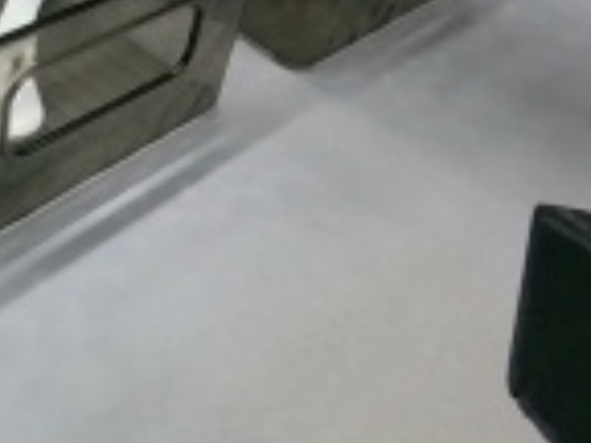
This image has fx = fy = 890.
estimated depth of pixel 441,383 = 28.0 cm
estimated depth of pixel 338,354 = 27.6 cm
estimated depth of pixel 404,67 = 40.2 cm
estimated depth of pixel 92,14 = 23.8 cm
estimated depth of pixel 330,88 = 37.5 cm
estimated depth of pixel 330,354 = 27.5 cm
